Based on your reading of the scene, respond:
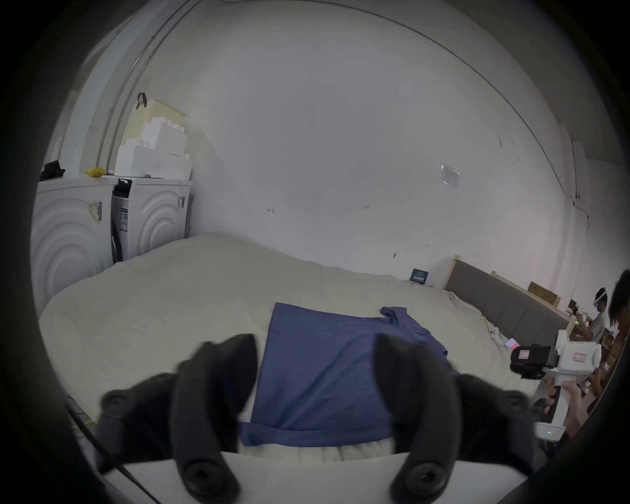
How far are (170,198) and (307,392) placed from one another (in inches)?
46.57

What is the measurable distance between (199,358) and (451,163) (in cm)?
185.1

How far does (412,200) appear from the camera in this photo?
127.7cm

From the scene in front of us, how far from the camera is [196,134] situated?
106.0 centimetres

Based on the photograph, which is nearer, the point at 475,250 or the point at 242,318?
the point at 242,318

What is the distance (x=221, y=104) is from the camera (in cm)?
101.3

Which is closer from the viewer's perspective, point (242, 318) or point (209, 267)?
point (242, 318)

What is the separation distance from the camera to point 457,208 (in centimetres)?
130.1

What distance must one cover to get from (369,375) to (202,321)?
1.545 feet

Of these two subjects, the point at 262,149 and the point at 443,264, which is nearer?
the point at 262,149

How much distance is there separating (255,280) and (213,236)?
24.31 inches

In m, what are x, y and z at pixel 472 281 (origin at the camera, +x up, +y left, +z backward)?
(-0.216, -1.191, -1.070)

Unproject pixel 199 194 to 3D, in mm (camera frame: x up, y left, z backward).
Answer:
(437, 874, -1189)

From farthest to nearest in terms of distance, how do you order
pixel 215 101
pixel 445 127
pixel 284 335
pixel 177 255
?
pixel 445 127
pixel 215 101
pixel 177 255
pixel 284 335

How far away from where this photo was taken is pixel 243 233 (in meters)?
1.280

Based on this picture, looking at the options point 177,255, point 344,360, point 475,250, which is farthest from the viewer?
point 475,250

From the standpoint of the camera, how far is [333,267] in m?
1.244

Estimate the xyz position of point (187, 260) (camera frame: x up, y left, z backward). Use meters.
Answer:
(-0.034, 0.571, -0.708)

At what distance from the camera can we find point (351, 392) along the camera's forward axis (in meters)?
0.339

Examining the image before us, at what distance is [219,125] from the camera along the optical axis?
106.4cm

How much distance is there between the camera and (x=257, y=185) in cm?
120.5

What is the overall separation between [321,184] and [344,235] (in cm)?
39.9

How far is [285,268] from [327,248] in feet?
1.454
